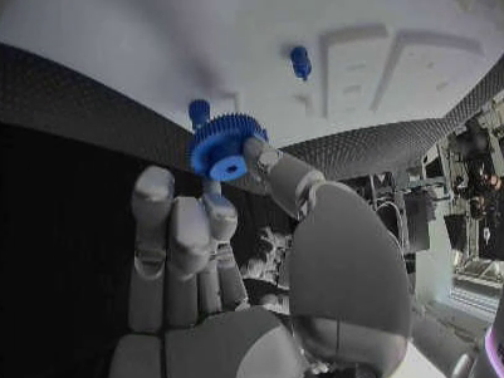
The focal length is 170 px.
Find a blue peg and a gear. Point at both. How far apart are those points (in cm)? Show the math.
Blue peg: at (301, 62), depth ~ 10.1 cm
Gear: at (224, 145), depth ~ 11.5 cm
Difference in the image plane ~ 7.3 cm
Depth difference = 11.5 - 10.1 = 1.4 cm
Total distance = sqrt(difference in the image plane**2 + depth difference**2) = sqrt(7.3**2 + 1.4**2) = 7.4 cm
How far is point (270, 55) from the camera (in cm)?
10.9
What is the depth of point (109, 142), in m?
0.172
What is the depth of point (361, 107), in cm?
16.6
